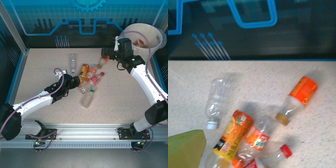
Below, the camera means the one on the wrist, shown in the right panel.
[request] What's the camera's distance to the orange-labelled bottle at pixel (301, 93)? [m]
[reply] ~0.38 m
[request] Is the target, the orange-labelled bottle at pixel (301, 93), left or right of where the fingers are?
[reply] right
